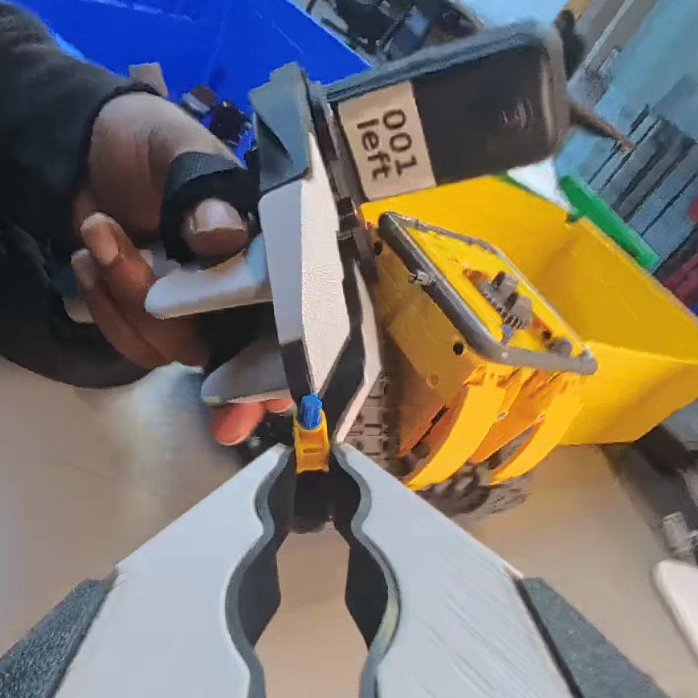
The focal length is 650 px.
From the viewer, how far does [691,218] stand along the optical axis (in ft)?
16.972

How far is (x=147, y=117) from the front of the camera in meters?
0.266

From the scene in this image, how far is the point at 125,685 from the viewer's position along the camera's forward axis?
69 millimetres

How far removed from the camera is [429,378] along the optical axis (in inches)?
10.71

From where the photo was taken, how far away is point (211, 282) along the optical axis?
0.194m

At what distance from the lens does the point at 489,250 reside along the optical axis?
34.9 centimetres

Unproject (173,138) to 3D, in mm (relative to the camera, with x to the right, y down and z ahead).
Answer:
(-64, -70, 257)

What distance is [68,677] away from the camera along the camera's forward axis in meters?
0.069

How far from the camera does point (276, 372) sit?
204mm

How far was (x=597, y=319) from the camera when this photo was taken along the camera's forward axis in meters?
0.654
